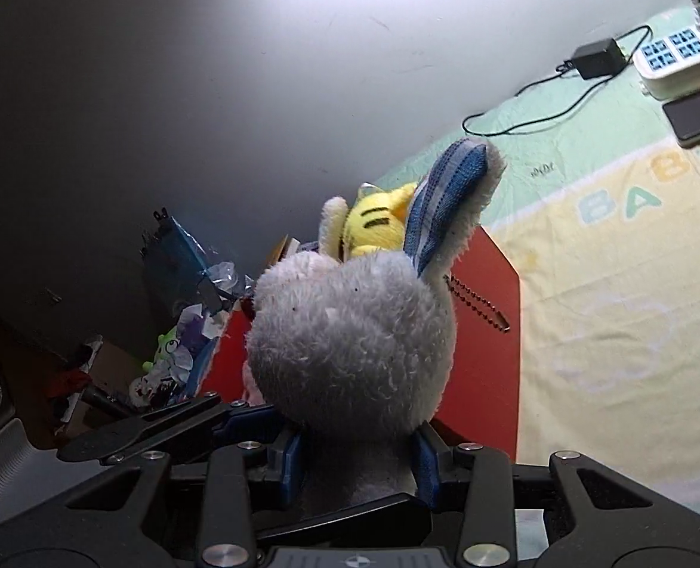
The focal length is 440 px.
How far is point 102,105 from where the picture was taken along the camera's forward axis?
0.85m

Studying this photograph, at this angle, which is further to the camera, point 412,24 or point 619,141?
point 412,24

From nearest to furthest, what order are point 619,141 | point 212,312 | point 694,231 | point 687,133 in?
point 694,231 → point 687,133 → point 619,141 → point 212,312

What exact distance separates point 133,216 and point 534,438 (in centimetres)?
114.1

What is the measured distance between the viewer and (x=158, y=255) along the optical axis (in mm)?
1124

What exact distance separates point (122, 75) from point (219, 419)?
2.938 feet

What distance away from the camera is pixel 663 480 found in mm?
186

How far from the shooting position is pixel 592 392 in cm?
26.2

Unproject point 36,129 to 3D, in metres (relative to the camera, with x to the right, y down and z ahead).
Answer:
(-0.851, -0.439, 0.943)

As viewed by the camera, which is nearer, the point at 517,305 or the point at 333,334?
the point at 333,334

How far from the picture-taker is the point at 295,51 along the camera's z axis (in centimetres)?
68.3

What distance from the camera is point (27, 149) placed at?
3.313ft

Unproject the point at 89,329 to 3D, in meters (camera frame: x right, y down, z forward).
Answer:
(-1.187, 0.188, 1.775)

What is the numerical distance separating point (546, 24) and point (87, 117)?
0.98 metres

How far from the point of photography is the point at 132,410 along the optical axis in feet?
3.65

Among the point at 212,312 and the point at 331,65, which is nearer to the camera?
the point at 331,65

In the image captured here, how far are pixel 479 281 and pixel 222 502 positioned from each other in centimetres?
28.4

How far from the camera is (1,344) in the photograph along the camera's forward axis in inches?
80.18

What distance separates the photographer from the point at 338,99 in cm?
73.7

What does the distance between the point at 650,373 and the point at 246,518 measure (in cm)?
27.0

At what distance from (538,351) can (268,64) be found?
2.160 ft

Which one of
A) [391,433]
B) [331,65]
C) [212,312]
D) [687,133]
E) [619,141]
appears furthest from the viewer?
[212,312]

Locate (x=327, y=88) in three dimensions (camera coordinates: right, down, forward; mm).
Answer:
(-40, -341, 725)
